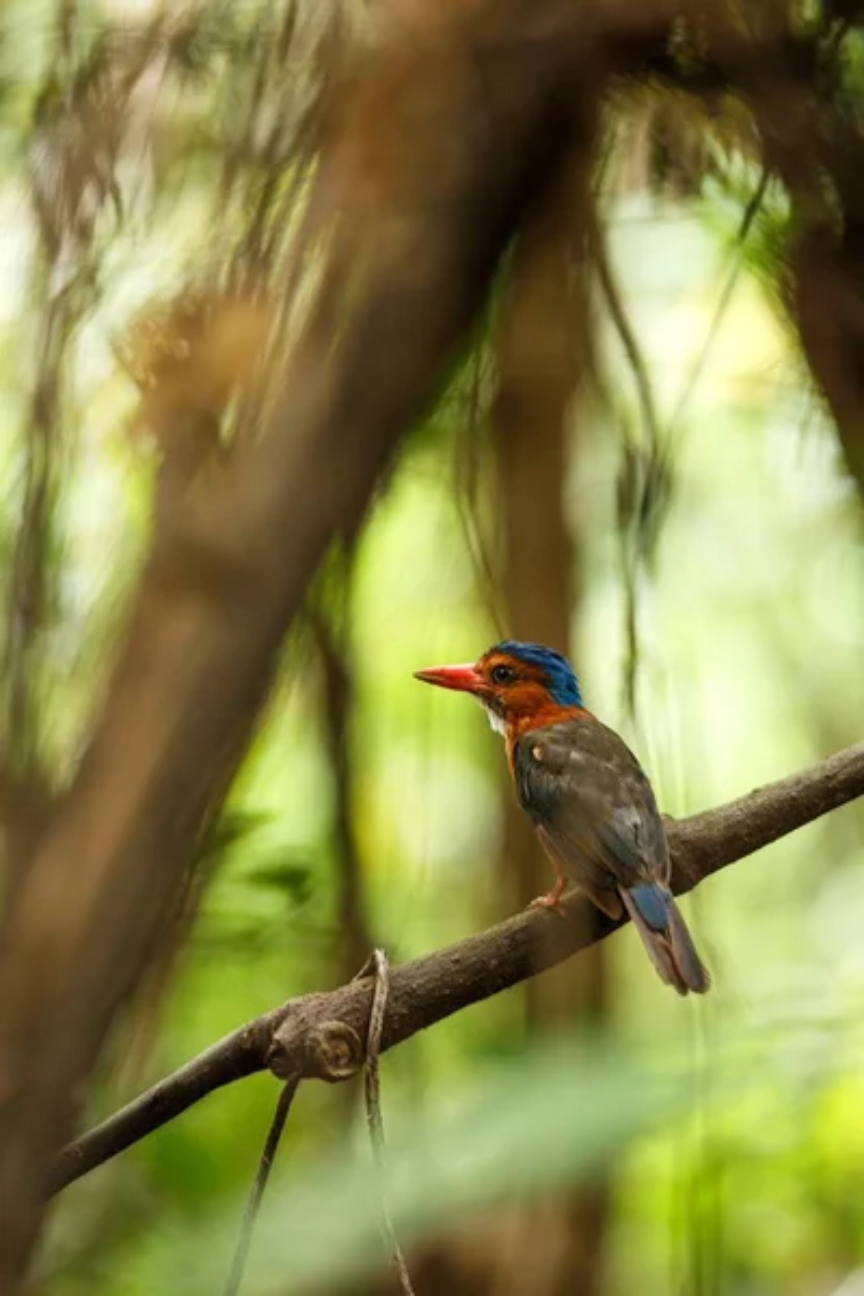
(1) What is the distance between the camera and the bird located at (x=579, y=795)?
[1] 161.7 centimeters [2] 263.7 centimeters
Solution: [1]
